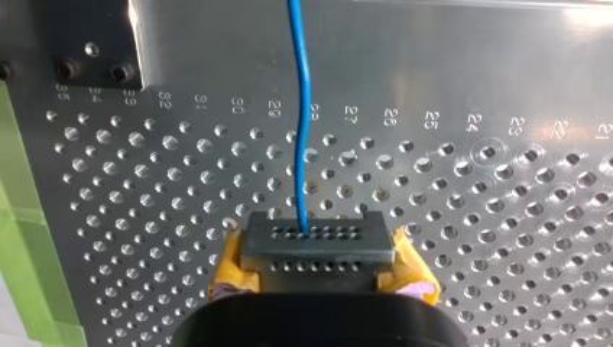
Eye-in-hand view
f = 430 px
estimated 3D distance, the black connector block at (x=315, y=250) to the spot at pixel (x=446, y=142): 12.8 cm.
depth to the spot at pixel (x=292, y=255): 12.0 cm.
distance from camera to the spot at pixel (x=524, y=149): 21.7 cm.
